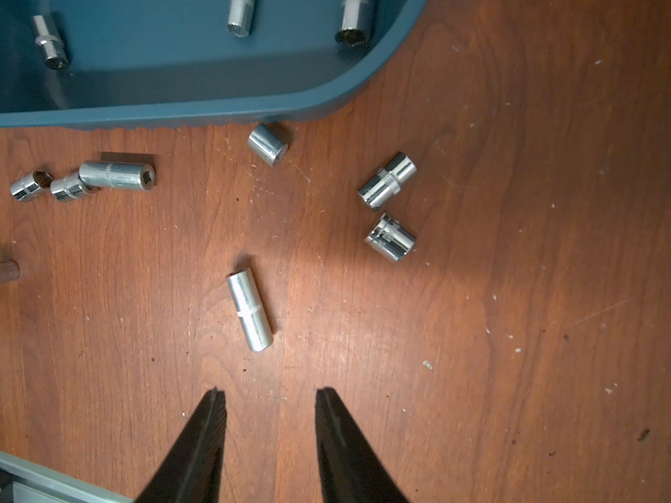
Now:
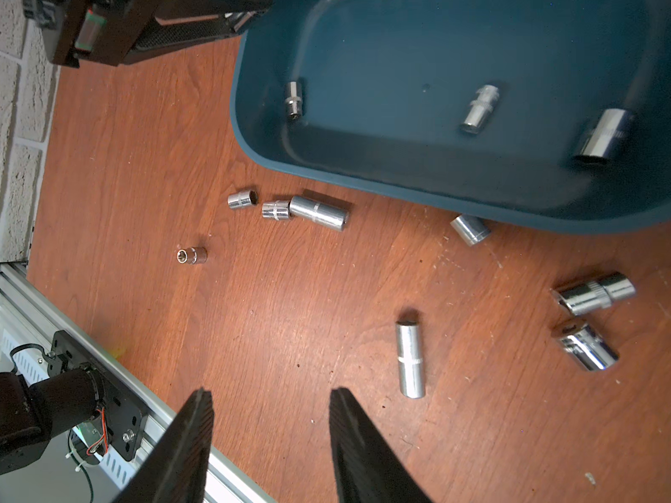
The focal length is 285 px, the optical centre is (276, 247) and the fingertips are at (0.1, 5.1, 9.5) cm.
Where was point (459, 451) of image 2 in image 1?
[321, 386]
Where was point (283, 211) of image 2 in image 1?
[77, 187]
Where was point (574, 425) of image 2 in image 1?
[405, 319]
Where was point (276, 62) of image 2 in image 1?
out of view
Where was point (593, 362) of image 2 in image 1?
[397, 249]
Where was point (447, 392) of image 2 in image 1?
[296, 331]
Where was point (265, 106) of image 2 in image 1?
[19, 57]
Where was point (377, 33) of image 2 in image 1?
out of view
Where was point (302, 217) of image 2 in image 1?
[103, 187]
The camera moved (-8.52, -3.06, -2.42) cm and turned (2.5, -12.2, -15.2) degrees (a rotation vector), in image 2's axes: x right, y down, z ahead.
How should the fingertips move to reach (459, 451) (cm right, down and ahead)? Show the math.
In image 1: (321, 386)
Lens distortion: small
Without the rotation = (321, 386) rotated by (-2.5, 12.2, 15.2) degrees = (344, 424)
Parallax in x = 344 − 459 = -115 px
Pixels from centre = 344 − 276 = 68 px
Depth = (focal length × move right − pixels from centre × move ahead) ÷ parallax = (285 × (-8.52) − 68 × (-2.42)) ÷ (-115) = (-2428.2 − (-164.56)) ÷ (-115) = -2263.64 ÷ (-115) = 19.7 cm
Right of the camera ≈ 12.7 cm
Down from the camera ≈ 13.2 cm
From the fingertips = (right, down, depth) − fingertips = (12.7, 13.2, 19.7) − (0.1, 5.1, 9.5) = (12.6, 8.1, 10.2) cm
Between the fingers? no
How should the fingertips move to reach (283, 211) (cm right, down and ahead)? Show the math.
In image 1: (77, 187)
Lens distortion: small
Without the rotation = (77, 187) rotated by (-2.5, 12.2, 15.2) degrees = (175, 169)
Parallax in x = 175 − 283 = -108 px
Pixels from centre = 175 − 276 = -101 px
Depth = (focal length × move right − pixels from centre × move ahead) ÷ parallax = (285 × (-8.52) − (-101) × (-2.42)) ÷ (-108) = (-2428.2 − 244.42) ÷ (-108) = -2672.62 ÷ (-108) = 24.7 cm
Right of the camera ≈ 0.6 cm
Down from the camera ≈ -2.8 cm
From the fingertips = (right, down, depth) − fingertips = (0.6, -2.8, 24.7) − (0.1, 5.1, 9.5) = (0.5, -7.9, 15.2) cm
Between the fingers? no
